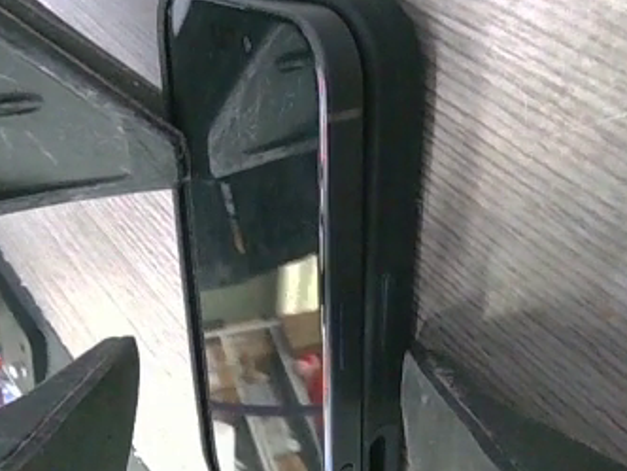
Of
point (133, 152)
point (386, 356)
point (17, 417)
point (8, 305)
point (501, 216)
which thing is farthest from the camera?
point (8, 305)

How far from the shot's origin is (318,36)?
122 millimetres

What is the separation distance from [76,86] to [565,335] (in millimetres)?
114

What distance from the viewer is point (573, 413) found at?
0.408ft

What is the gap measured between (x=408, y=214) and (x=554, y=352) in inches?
1.38

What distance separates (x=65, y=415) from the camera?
0.326 ft

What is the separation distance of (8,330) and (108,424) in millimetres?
308

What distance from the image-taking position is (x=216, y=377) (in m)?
0.192

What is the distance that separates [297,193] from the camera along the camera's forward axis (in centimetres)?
13.8

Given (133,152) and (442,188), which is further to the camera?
(133,152)

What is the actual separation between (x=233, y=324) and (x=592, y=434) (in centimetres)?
8.5

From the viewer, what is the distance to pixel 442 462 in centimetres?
11.2

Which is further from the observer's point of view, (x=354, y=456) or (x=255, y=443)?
(x=255, y=443)

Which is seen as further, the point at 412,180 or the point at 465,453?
the point at 412,180

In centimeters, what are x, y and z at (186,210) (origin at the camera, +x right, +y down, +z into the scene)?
(-3.2, -0.6, 18.3)

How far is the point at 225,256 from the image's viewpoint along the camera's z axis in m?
0.171

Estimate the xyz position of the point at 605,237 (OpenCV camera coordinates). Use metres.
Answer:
(0.043, 0.000, 0.111)

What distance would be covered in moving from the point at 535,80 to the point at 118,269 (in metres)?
0.192

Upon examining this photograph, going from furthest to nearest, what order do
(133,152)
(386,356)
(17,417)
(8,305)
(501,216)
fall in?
(8,305) > (133,152) > (386,356) > (501,216) > (17,417)

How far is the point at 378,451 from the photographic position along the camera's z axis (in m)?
0.156

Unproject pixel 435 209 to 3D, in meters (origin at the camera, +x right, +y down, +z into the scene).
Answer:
(0.022, -0.005, 0.136)

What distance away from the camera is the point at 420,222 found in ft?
0.459

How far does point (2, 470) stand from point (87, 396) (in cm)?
3.0
